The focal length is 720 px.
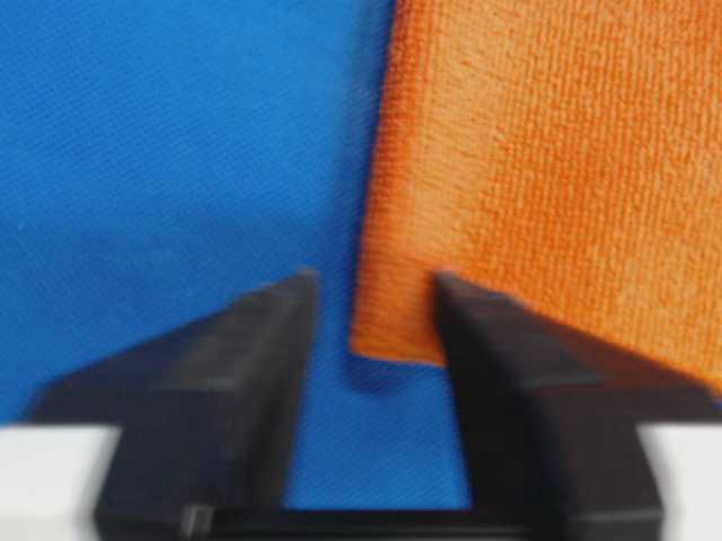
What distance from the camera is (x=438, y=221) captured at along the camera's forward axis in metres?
0.169

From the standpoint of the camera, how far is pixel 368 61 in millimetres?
161

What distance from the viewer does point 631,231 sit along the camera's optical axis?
0.173m

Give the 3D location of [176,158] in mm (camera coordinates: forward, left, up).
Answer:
(156, 37, 23)

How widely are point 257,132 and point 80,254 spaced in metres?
0.046

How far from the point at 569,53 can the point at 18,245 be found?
12.8cm

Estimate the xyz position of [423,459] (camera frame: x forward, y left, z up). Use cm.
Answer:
(16.4, -1.7, -4.4)

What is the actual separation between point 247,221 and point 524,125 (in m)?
0.067

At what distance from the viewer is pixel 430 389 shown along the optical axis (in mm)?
164

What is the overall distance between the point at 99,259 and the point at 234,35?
0.187 ft

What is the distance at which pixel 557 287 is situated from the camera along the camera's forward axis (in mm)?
172

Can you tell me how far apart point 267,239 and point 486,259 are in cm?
5.2

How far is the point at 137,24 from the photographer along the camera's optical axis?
0.504 feet

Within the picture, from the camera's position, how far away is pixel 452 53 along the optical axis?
15.6 centimetres

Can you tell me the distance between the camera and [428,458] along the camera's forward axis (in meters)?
0.164

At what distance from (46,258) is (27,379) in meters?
0.027

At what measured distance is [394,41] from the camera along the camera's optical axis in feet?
0.523

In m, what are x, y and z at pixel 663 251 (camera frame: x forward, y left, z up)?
(0.168, -0.074, 0.003)
